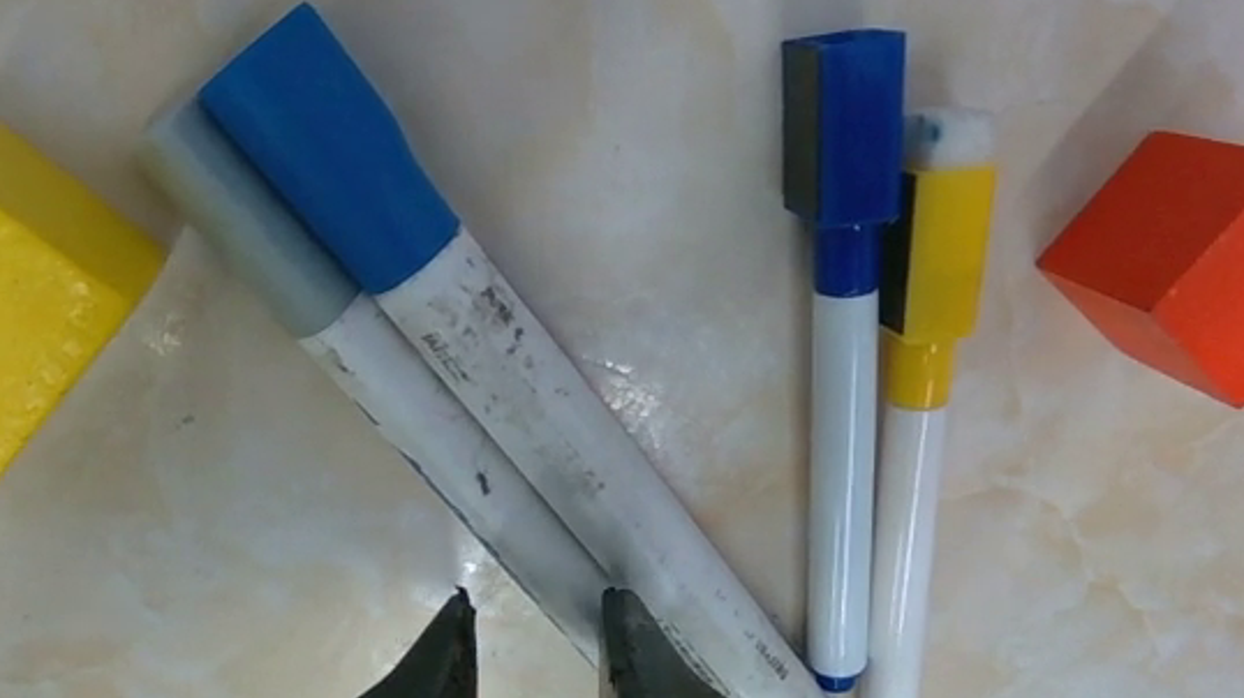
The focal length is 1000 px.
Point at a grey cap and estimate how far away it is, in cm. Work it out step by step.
Location: (204, 174)
Endpoints: (154, 118), (332, 321)
Apparent span = sqrt((332 - 154)^2 + (321 - 118)^2) = 270 px
True span ≈ 3.0 cm
Depth = focal length * true span / apparent span = 1000 * 3.0 / 270 = 11.1 cm
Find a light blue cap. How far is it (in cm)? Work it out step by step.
Location: (292, 102)
Endpoints: (248, 46), (429, 259)
Apparent span = sqrt((429 - 248)^2 + (259 - 46)^2) = 280 px
True span ≈ 3.0 cm
Depth = focal length * true span / apparent span = 1000 * 3.0 / 280 = 10.7 cm
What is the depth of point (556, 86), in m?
0.129
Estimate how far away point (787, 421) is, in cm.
15.6
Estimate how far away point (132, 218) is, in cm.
12.7
